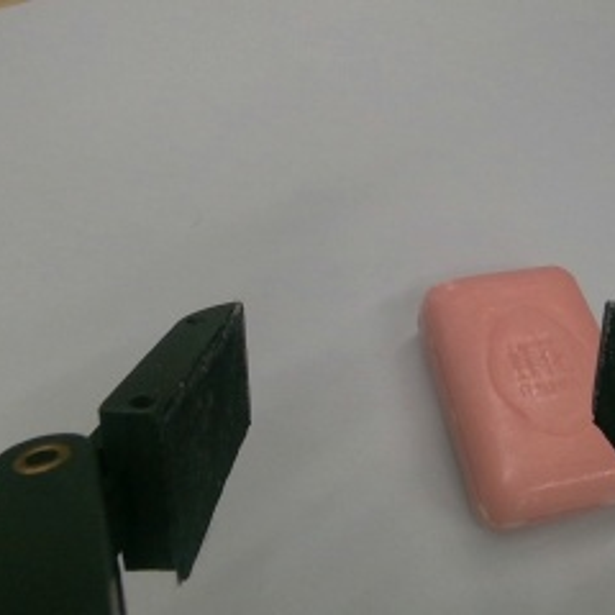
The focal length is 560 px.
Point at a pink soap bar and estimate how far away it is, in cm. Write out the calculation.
Position in the image: (508, 326)
Edges: (494, 275), (558, 512)
Span in pixels = √((558 − 494)² + (512 − 275)²) = 245 px
Physical span ≈ 7.5 cm
Depth = focal length × physical span / span in pixels = 560 × 7.5 / 245 = 17.1 cm
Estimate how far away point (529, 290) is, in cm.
18.2
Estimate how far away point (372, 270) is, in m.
0.218
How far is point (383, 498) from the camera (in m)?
0.172
